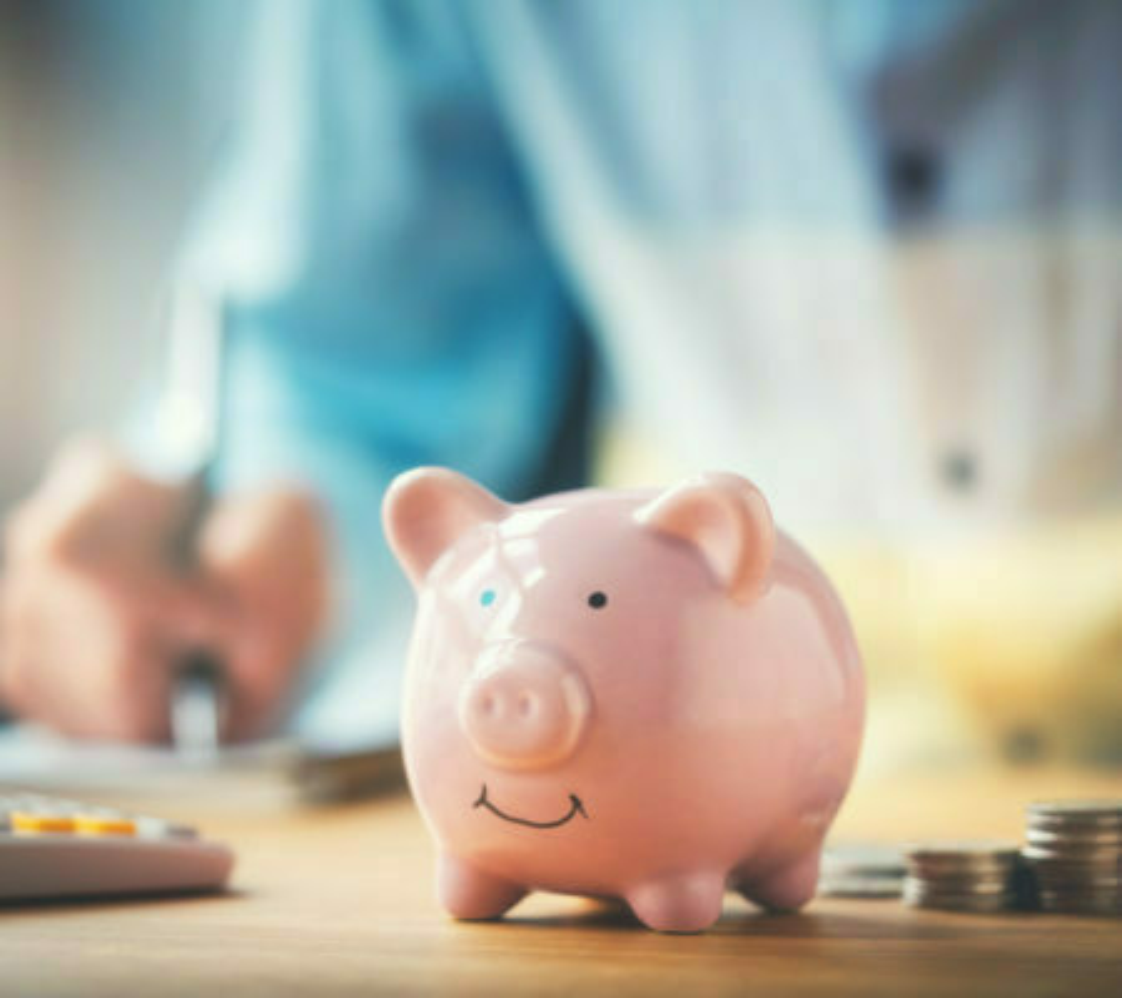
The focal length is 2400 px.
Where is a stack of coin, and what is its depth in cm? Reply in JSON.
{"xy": [963, 876], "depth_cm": 50.8}
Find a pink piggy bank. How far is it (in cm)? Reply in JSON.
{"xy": [619, 694], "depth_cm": 46.5}
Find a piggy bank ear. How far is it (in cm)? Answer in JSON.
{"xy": [719, 527], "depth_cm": 47.8}
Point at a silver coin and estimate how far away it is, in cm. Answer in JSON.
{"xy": [961, 901], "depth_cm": 50.8}
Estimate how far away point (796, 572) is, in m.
0.50
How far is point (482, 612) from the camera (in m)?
0.48
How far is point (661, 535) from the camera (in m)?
0.48
